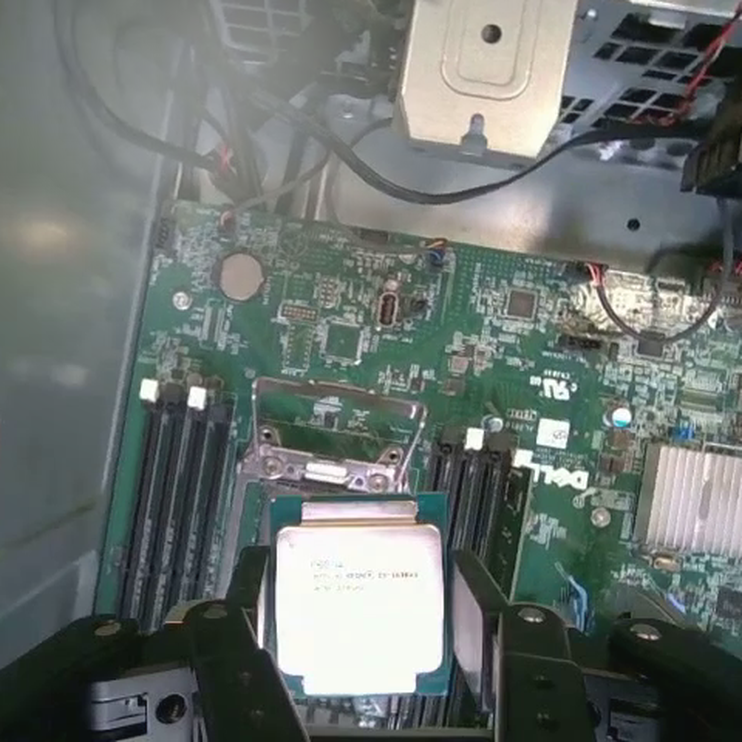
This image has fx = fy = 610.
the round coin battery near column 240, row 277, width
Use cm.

Approx. 2.1 cm

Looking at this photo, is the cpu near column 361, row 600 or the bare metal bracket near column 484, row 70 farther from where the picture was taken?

The bare metal bracket

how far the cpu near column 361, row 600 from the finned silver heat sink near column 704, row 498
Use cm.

Approx. 19.0 cm

